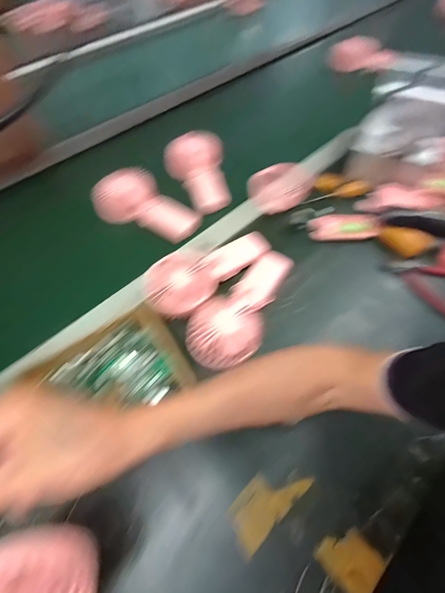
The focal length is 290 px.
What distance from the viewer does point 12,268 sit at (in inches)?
24.60

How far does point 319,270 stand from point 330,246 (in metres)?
0.044

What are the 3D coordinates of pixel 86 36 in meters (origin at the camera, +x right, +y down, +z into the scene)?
(-0.418, -0.795, 0.880)

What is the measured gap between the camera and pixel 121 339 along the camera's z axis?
0.365 metres

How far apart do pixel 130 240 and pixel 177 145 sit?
1.090ft

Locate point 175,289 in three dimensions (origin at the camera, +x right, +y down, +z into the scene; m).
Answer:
(-0.065, -0.010, 0.393)

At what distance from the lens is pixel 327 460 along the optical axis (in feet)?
1.115

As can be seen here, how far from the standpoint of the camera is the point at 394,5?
104.8 centimetres

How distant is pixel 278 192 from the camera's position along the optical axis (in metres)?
0.526

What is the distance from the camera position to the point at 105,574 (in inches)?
11.30

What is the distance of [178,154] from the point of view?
54.1cm

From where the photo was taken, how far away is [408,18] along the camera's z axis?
3.414 feet

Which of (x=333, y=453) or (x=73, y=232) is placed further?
(x=73, y=232)

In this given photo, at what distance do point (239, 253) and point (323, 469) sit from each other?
0.296 meters

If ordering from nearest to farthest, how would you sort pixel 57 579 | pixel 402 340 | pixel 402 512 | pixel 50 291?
pixel 57 579 < pixel 402 512 < pixel 402 340 < pixel 50 291

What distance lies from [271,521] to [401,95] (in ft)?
2.011

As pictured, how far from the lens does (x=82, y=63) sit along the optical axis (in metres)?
0.763

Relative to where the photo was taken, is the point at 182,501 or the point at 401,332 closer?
the point at 182,501

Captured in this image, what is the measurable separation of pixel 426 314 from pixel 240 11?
47.32 inches

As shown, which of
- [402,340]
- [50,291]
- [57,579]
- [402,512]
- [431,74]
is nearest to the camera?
[57,579]

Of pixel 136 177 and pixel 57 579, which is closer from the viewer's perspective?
pixel 57 579

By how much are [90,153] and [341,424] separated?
2.600ft

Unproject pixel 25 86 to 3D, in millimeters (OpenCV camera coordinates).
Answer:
(-453, -485, 663)
